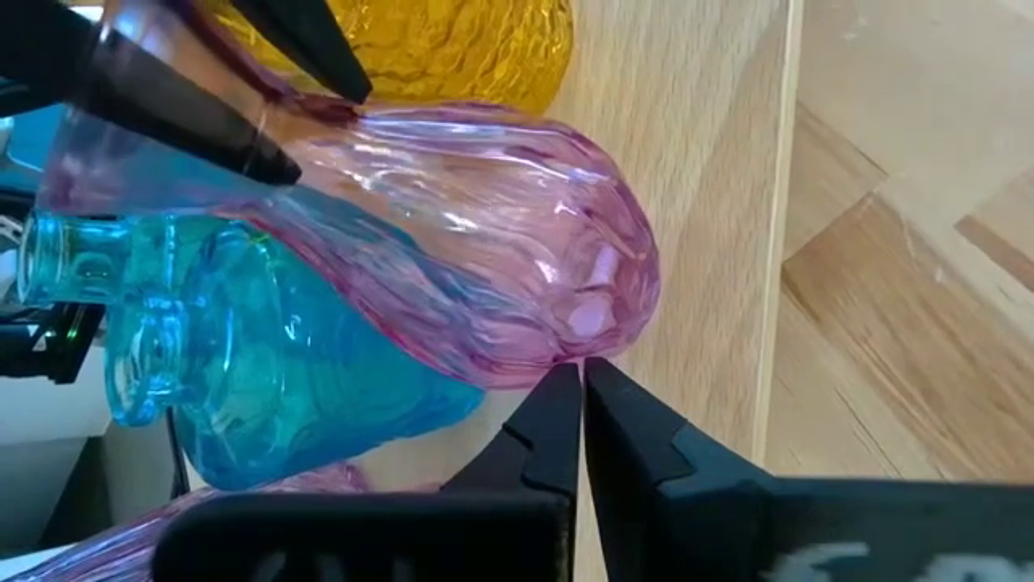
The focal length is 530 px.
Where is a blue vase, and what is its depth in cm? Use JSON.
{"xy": [243, 346], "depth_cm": 12.1}
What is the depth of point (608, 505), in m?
0.08
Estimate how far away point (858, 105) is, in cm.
15.9
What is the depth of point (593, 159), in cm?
10.6
